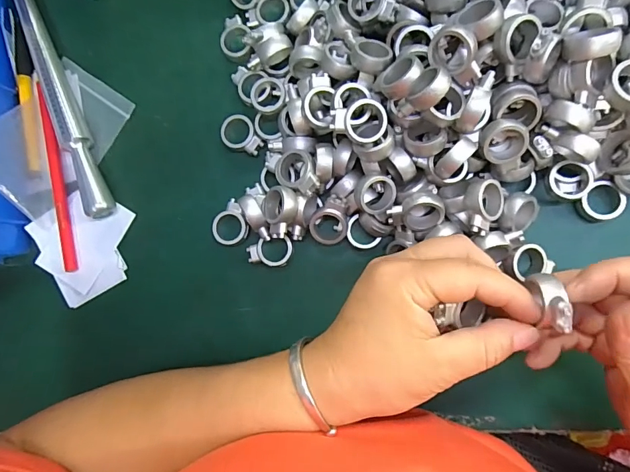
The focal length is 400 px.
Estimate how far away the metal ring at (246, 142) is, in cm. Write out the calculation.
Opposite edges: (221, 140), (262, 140)
True size ≈ 3.0 cm
Size in the image = 262 − 221 = 41 px
Depth = focal length × true size ÷ size in the image = 400 × 3.0 ÷ 41 = 29.3 cm
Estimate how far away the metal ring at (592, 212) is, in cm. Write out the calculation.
Opposite edges: (614, 185), (586, 219)
True size ≈ 2.8 cm
Size in the image = √((614 − 586)² + (219 − 185)²) = 44 px
Depth = focal length × true size ÷ size in the image = 400 × 2.8 ÷ 44 = 25.5 cm
